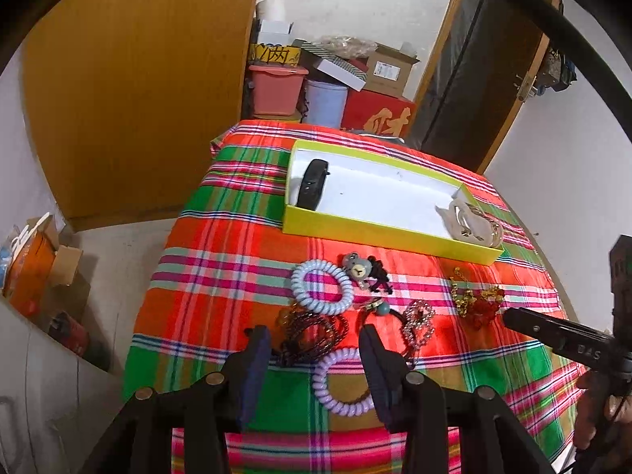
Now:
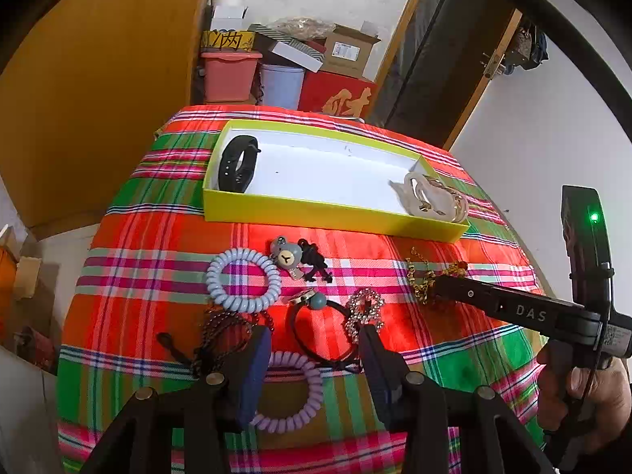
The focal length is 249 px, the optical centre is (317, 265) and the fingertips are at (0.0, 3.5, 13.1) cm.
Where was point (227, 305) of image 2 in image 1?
[312, 307]
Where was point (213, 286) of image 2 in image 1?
[299, 290]
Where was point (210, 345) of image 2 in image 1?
[295, 340]
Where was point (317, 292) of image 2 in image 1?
[384, 301]
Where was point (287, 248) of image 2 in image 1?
[360, 262]
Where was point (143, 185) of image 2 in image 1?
[217, 194]
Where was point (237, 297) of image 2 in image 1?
[319, 301]
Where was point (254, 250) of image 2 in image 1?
[330, 262]
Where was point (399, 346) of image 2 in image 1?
[443, 350]
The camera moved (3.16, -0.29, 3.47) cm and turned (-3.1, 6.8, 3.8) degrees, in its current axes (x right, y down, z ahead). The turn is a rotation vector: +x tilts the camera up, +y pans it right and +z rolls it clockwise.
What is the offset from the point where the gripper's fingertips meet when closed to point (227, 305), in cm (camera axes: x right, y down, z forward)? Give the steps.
Same point in image 1: (312, 307)
Lens distortion: small
With the camera's turn undone = (312, 307) rotated by (3.1, -6.8, -3.8) degrees = (285, 295)
Disparity in x = 285 − 227 = 58 px
Pixels from centre = 285 − 317 = -32 px
Depth = (focal length × move right − pixels from centre × move ahead) / disparity = (249 × 3.16 − (-32) × 3.47) / 58 = (786.84 − (-111.04)) / 58 = 897.88 / 58 = 15.5 cm
Right of the camera ≈ -5.9 cm
Down from the camera ≈ 2.6 cm
Offset = (right, down, depth) − fingertips = (-5.9, 2.6, 15.5) − (0.0, 3.5, 13.1) = (-5.9, -0.9, 2.4) cm
Would the fingertips close on that exact spot? no
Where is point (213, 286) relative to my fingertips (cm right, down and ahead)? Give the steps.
Same point in image 1: (299, 290)
Lens distortion: too large to triangulate
Depth ≈ 14.8 cm
Right of the camera ≈ -6.6 cm
Down from the camera ≈ 1.3 cm
Offset = (right, down, depth) − fingertips = (-6.6, 1.3, 14.8) − (0.0, 3.5, 13.1) = (-6.6, -2.2, 1.7) cm
Would the fingertips close on that exact spot? no
